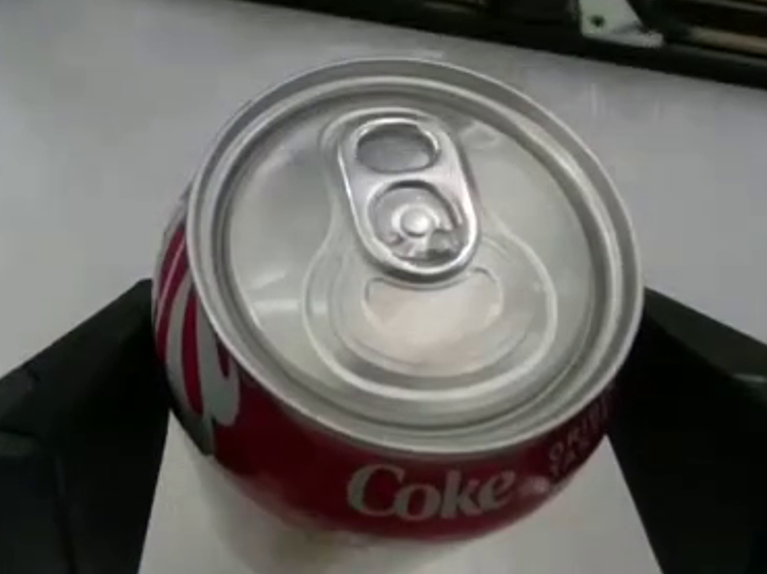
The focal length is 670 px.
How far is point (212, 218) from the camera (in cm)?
8.6
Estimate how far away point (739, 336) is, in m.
0.081
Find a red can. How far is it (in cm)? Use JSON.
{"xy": [396, 268], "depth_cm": 8.4}
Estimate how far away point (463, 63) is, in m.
0.449
